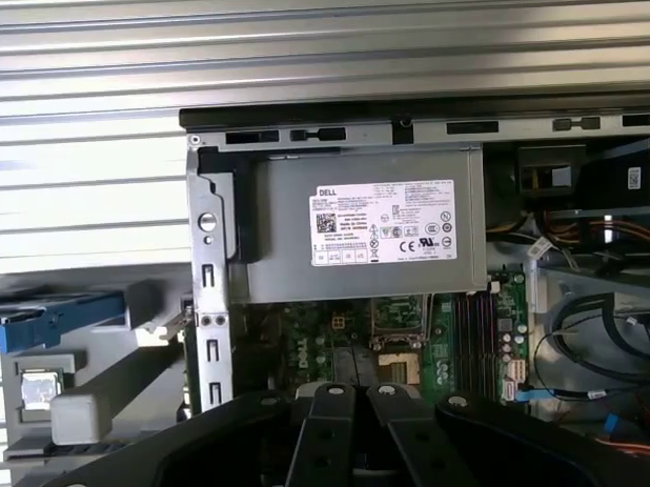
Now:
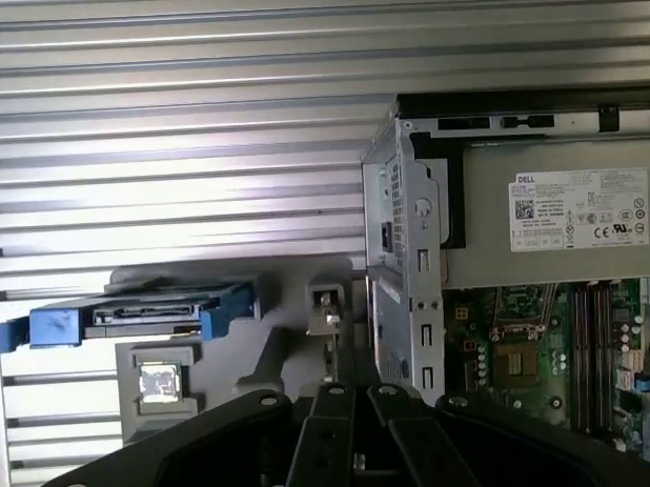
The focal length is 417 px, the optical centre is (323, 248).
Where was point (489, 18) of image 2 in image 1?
[372, 24]
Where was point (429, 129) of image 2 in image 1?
[217, 143]
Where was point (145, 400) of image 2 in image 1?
[27, 407]
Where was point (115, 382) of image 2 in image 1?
[0, 389]
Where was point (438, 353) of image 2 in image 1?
[225, 369]
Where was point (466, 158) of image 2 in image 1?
[262, 171]
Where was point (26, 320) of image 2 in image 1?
out of view
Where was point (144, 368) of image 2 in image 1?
[26, 376]
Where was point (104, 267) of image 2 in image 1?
out of view
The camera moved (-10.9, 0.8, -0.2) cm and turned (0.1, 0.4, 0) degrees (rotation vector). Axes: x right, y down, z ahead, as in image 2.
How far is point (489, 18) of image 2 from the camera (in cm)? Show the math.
Match in image 1: (372, 24)
Lens distortion: small
With the camera's turn undone = (372, 24) rotated by (-0.1, -0.4, 0) degrees = (369, 25)
Shift in x = 369 - 489 = -120 px
Pixels from centre = 369 - 323 = 46 px
Depth = (focal length · move right - pixels from centre · move ahead) / shift = (417 · (-10.9) - 46 · (-0.2)) / (-120) = (-4545.3 - (-9.2)) / (-120) = -4536.1 / (-120) = 37.8 cm
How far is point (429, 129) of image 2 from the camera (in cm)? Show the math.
Match in image 1: (217, 143)
Lens distortion: small
With the camera's turn undone = (217, 143) rotated by (-0.1, -0.4, 0) degrees = (214, 144)
Shift in x = 214 - 429 = -215 px
Pixels from centre = 214 - 323 = -109 px
Depth = (focal length · move right - pixels from centre · move ahead) / shift = (417 · (-10.9) - (-109) · (-0.2)) / (-215) = (-4545.3 - 21.8) / (-215) = -4567.1 / (-215) = 21.2 cm
